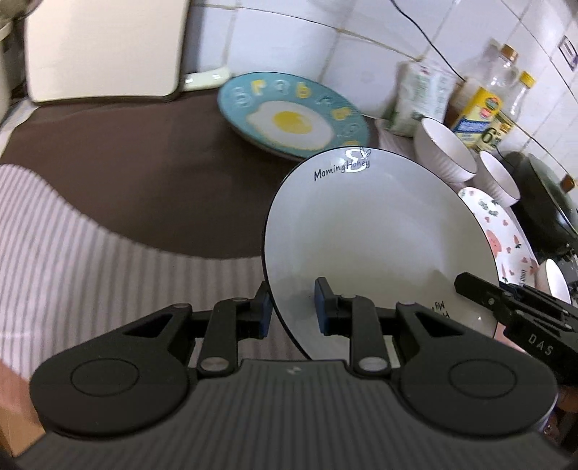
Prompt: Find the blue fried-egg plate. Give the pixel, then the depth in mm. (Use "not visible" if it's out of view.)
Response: x=292, y=116, 351 millimeters

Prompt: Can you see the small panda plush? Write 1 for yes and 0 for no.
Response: 0

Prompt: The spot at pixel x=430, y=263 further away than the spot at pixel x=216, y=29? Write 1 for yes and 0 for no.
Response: 0

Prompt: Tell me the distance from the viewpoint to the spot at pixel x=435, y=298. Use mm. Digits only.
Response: 182

